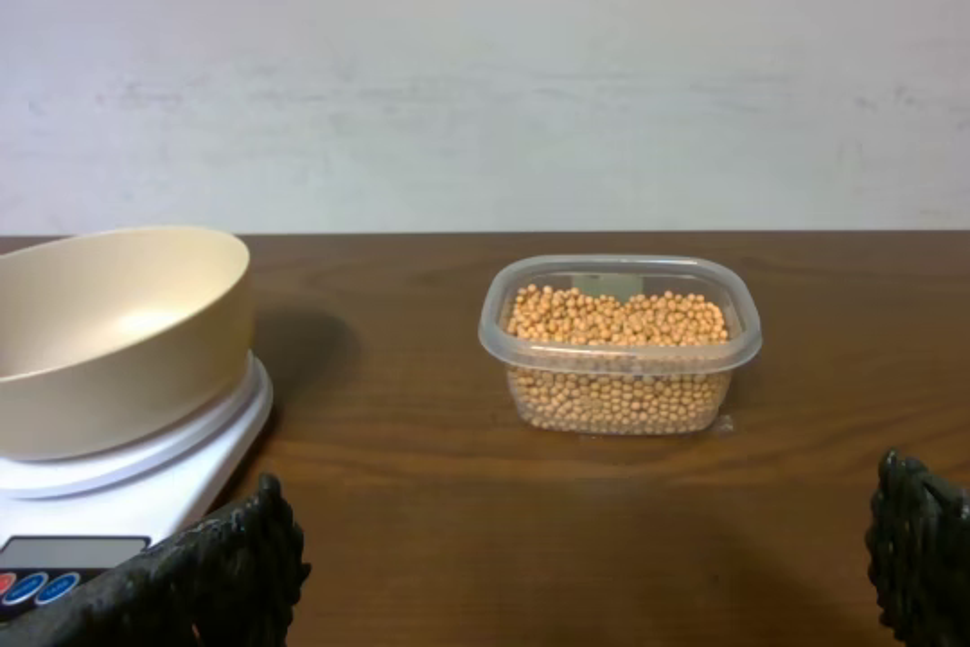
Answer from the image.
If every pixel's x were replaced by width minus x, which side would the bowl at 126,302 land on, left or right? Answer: right
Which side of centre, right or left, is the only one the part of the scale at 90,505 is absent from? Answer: right
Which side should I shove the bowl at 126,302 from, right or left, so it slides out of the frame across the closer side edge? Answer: right
